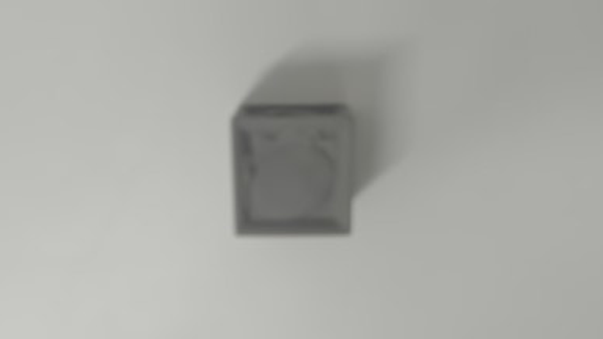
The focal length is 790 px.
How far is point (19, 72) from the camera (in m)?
0.396
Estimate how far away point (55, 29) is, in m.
0.390
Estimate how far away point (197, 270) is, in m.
0.421
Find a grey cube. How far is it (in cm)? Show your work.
Pixel: (292, 146)
Opposite edges: (234, 169), (352, 169)
Span in the image = 352 - 234 = 118 px
Real span ≈ 5.3 cm
Distance = focal length * real span / span in the image = 790 * 5.3 / 118 = 35.5 cm
